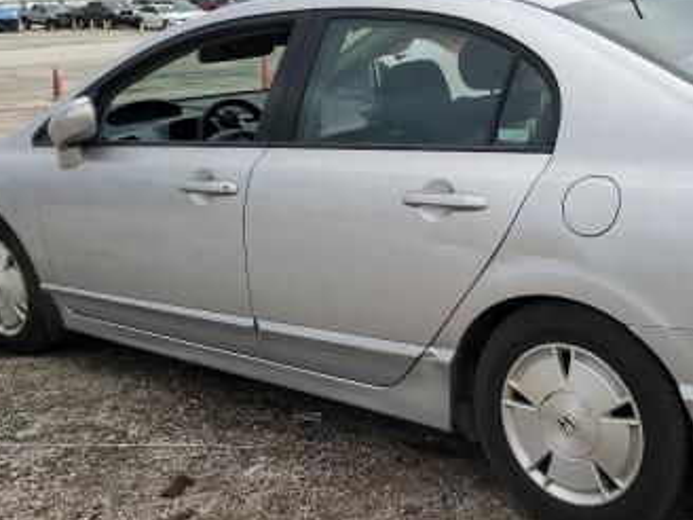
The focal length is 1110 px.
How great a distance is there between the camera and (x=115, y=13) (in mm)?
58691

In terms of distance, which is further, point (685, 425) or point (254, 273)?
point (254, 273)

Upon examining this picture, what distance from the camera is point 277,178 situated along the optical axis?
143 inches

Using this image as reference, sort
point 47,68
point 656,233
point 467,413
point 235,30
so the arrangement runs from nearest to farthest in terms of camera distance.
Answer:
point 656,233
point 467,413
point 235,30
point 47,68

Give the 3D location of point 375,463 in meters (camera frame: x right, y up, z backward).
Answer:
(0.10, -0.69, -3.72)

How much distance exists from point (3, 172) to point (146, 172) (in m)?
1.04

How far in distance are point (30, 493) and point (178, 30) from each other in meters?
1.73

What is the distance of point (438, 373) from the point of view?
3.28 m

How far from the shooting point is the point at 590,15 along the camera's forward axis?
3.19 metres

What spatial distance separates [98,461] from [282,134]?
1.32 m

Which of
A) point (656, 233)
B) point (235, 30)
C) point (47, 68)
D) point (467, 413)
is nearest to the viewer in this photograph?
point (656, 233)

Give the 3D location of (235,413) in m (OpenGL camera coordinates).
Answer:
(-0.42, -0.58, -4.27)

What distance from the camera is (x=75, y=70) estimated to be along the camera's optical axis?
1031 inches

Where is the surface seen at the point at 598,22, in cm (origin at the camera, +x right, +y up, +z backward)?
(73, 69, -316)

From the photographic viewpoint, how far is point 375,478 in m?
3.62

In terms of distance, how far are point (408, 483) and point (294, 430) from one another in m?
0.63

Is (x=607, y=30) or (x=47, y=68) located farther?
(x=47, y=68)

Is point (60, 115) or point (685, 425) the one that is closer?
point (685, 425)

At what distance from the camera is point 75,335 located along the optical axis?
5145 millimetres

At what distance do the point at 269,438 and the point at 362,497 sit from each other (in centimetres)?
61

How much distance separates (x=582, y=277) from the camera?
2.80 metres

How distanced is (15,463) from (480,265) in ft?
6.32

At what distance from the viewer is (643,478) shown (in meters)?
2.83
